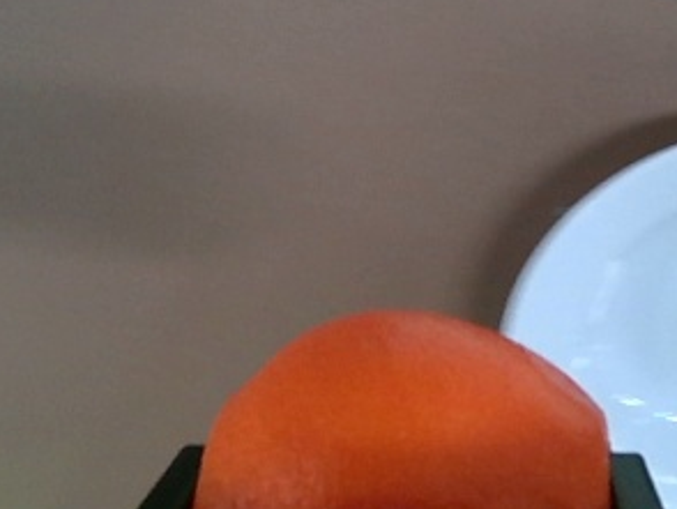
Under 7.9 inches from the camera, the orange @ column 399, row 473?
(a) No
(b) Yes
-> b
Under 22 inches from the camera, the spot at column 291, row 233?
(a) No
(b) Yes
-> b
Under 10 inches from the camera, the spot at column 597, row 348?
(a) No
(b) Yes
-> a
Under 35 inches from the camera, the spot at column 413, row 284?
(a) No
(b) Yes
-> b
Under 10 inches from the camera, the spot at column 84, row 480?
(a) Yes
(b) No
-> b
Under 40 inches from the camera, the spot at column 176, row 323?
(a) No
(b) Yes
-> b
